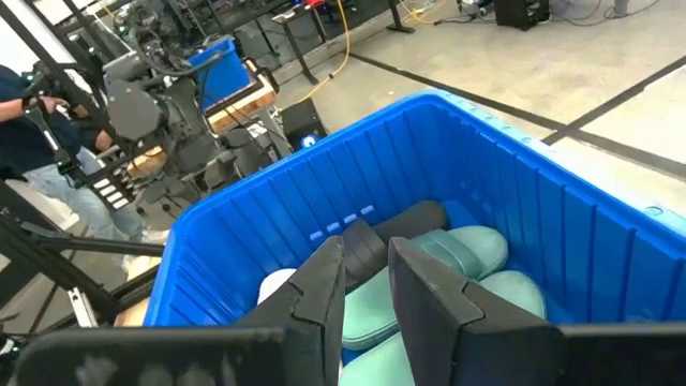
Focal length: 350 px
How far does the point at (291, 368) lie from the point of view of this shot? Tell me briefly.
Estimated at 4 cm.
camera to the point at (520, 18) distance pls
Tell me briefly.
Somewhere near 308 cm.
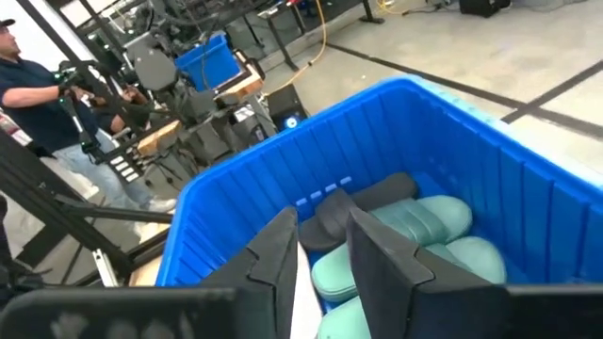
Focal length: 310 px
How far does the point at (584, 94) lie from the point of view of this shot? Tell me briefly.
Estimated at 172 cm.
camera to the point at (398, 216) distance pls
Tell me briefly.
Somewhere near 46 cm.
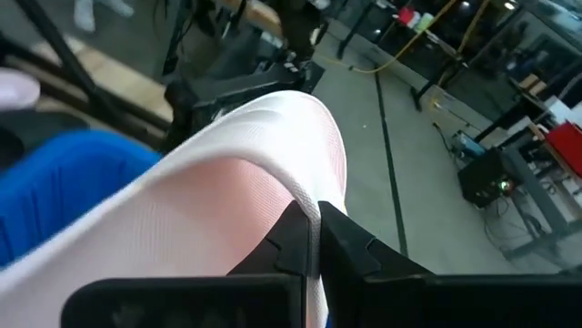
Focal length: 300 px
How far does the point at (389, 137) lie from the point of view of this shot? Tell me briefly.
Estimated at 325 cm.
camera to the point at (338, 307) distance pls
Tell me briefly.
Somewhere near 8 cm.
